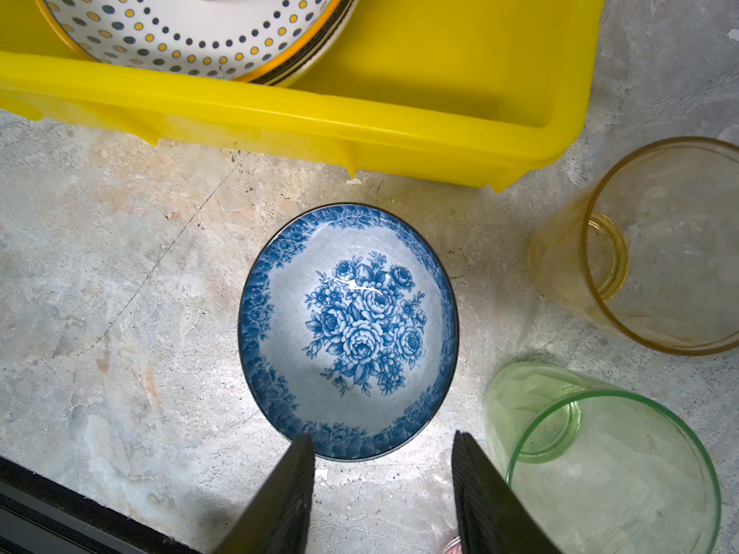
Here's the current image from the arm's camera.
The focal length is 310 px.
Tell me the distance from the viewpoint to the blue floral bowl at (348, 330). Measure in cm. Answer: 20 centimetres.
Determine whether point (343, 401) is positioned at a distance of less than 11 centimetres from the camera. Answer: no
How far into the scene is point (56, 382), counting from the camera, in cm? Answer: Its depth is about 26 centimetres.
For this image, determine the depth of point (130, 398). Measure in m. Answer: 0.25 metres or so.
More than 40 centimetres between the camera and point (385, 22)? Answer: no
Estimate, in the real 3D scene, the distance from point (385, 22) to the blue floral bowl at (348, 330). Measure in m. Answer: It comes to 0.21 metres.
